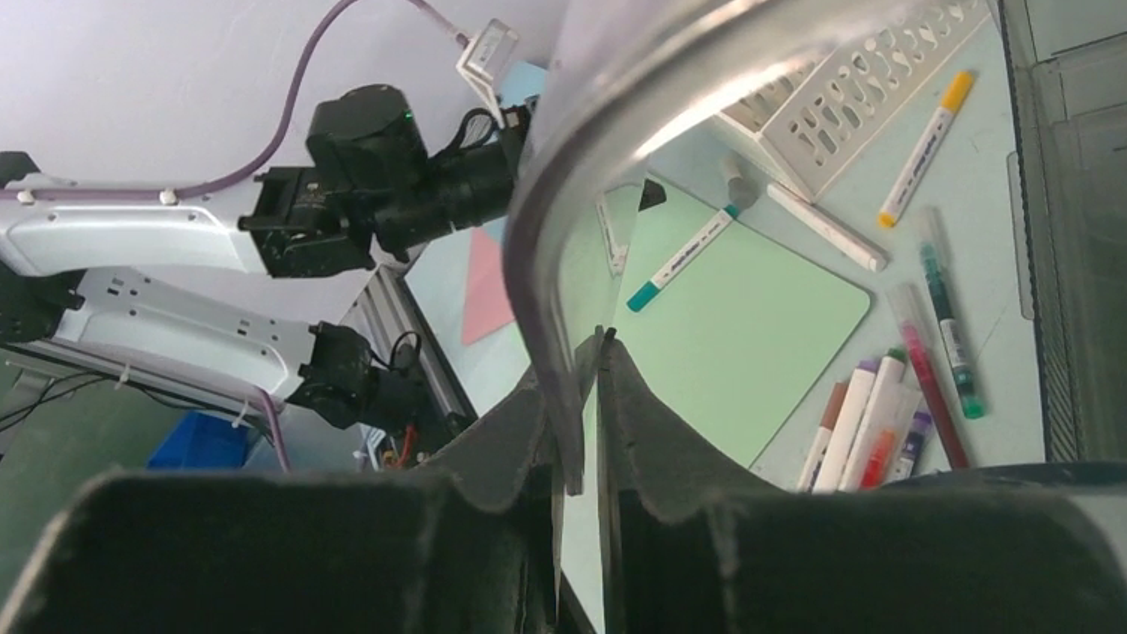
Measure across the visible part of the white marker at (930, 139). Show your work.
Physical size ~ 12.6 cm
Edges: (882, 226), (968, 72)
Size in the image = sqrt((968 - 882)**2 + (226 - 72)**2) = 176 px
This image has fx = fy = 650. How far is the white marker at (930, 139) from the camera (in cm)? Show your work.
Depth = focal length * physical size / size in the image = 650 * 12.6 / 176 = 46.5 cm
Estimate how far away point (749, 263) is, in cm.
50.8
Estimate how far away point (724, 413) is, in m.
0.46
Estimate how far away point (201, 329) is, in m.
0.56
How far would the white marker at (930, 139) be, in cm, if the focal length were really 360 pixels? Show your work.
Depth = focal length * physical size / size in the image = 360 * 12.6 / 176 = 25.8 cm
